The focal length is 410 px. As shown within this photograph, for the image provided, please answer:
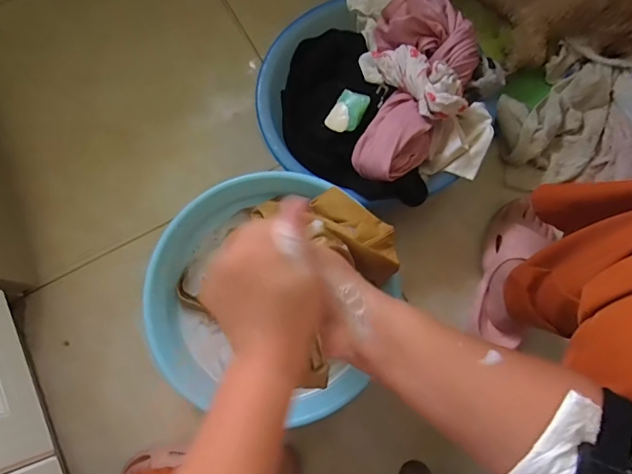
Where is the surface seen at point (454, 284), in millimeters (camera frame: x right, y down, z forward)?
(244, 83, 728)

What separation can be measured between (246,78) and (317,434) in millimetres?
642

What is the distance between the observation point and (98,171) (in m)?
0.76

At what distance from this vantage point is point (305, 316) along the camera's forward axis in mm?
266

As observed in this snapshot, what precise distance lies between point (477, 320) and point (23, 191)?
77.5 cm

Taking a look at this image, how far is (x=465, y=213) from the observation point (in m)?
0.75

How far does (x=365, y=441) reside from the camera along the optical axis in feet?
2.04

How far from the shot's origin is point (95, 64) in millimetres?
791

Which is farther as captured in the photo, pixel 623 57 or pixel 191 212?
pixel 623 57

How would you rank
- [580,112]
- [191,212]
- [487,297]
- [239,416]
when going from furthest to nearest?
[580,112] → [487,297] → [191,212] → [239,416]

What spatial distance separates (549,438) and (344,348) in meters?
0.14

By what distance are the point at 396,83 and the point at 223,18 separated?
411 millimetres

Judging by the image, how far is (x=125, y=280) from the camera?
74.2 cm

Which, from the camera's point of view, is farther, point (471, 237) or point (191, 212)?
point (471, 237)

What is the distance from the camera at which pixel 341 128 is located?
2.018ft

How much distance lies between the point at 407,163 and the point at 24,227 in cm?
63.1

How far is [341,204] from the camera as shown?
1.855ft

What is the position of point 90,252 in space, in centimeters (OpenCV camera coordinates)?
(-39.4, 2.7, 72.5)

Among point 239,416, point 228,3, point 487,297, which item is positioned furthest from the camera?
point 228,3

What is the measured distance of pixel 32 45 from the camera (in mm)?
780

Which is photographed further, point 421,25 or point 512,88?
point 512,88

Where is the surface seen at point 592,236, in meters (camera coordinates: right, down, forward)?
(0.276, 0.000, 0.412)

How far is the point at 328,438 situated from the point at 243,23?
786 mm
